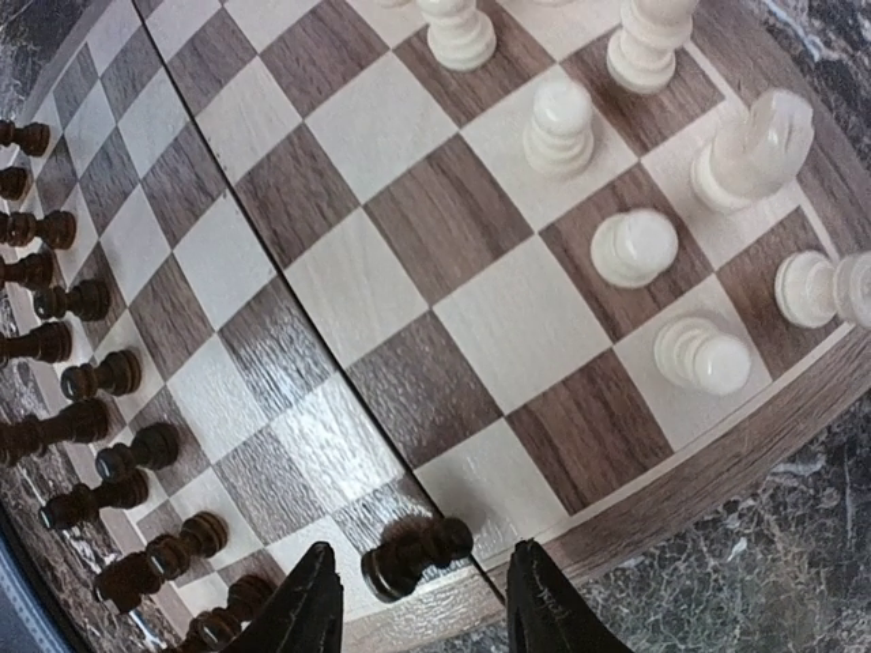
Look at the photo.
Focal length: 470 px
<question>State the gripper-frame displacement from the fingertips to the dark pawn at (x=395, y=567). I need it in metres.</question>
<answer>Left: 0.007m, down: 0.011m and forward: 0.007m</answer>
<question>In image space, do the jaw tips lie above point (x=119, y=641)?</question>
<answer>Yes</answer>
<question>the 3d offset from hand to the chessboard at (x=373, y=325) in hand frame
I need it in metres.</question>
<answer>Left: 0.012m, up: 0.039m and forward: 0.040m</answer>
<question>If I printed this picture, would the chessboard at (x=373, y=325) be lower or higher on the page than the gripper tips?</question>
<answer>Higher</answer>
